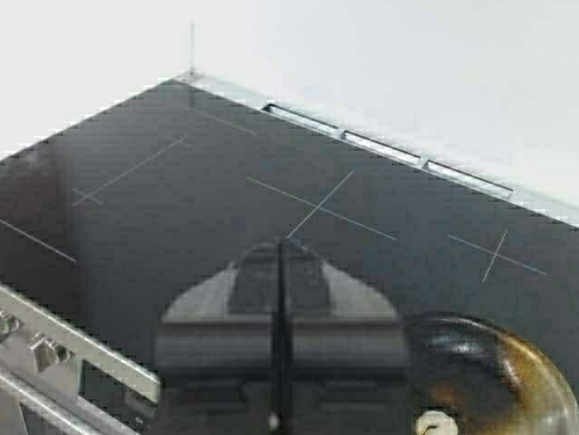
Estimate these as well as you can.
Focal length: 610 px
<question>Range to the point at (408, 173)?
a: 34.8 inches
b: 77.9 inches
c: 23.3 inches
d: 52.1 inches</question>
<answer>a: 34.8 inches</answer>
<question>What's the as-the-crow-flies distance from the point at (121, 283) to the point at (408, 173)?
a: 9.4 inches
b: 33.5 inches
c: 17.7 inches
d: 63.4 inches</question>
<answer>c: 17.7 inches</answer>
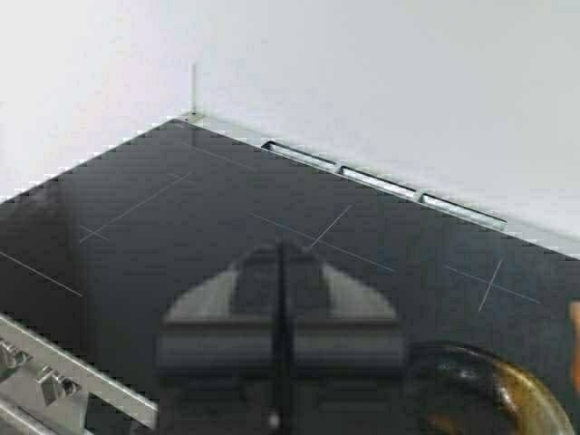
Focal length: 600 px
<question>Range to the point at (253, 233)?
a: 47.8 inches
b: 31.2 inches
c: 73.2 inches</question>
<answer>b: 31.2 inches</answer>
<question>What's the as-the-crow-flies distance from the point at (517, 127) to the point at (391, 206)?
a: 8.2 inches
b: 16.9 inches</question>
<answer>a: 8.2 inches</answer>
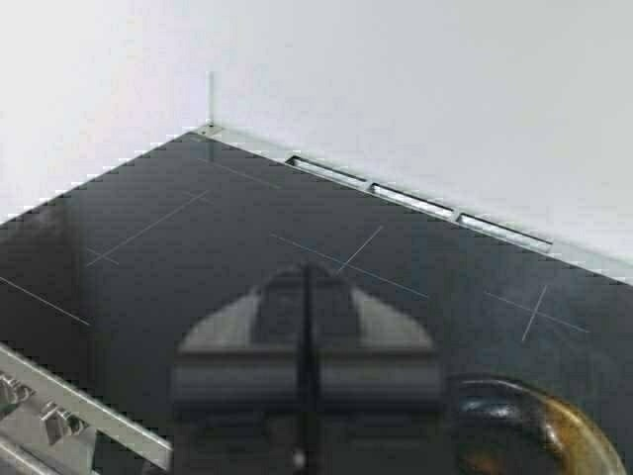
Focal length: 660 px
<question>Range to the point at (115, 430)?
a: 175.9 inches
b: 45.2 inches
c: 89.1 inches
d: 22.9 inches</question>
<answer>d: 22.9 inches</answer>
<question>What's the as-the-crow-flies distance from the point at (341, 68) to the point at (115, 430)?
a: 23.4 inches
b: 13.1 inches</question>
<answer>a: 23.4 inches</answer>
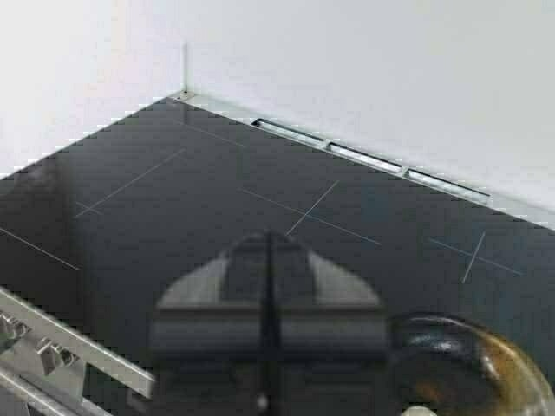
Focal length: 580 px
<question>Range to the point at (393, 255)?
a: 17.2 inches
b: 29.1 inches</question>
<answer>b: 29.1 inches</answer>
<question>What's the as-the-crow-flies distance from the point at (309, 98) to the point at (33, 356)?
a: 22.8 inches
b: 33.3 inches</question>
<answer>a: 22.8 inches</answer>
